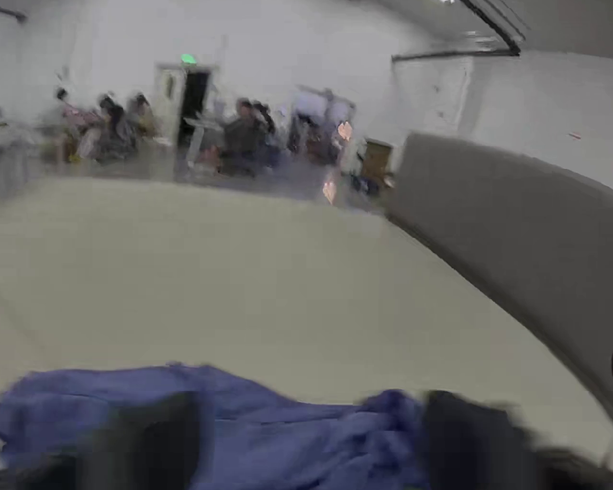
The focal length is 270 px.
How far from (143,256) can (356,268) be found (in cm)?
56.7

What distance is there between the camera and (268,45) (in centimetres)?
555.8

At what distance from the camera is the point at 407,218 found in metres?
1.31

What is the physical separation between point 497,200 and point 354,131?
7.04 meters

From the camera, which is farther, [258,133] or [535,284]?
[258,133]

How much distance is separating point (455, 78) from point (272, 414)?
29.740 ft

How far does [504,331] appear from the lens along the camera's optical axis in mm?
608

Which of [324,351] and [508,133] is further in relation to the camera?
[508,133]

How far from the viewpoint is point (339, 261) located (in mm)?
788

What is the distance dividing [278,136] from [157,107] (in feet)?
10.33

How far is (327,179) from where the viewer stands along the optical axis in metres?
6.36

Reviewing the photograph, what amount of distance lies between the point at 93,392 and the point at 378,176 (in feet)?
18.41

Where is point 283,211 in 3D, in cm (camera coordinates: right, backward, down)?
(-9.6, -114.0, -14.1)

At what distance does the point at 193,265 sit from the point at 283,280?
21.0 centimetres

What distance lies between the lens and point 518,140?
5.20 metres

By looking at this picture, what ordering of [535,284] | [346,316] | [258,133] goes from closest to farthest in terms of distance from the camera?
[346,316], [535,284], [258,133]

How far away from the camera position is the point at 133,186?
105.7cm

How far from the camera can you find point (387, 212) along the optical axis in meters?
1.49

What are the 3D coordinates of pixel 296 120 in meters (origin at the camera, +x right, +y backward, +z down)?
(-0.249, -6.713, -3.279)

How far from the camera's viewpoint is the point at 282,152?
19.766ft

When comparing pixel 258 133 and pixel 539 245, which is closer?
pixel 539 245

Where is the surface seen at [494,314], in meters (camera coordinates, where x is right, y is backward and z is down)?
(0.582, -0.696, 0.202)

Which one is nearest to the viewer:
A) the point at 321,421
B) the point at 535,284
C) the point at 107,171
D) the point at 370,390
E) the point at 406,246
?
the point at 321,421
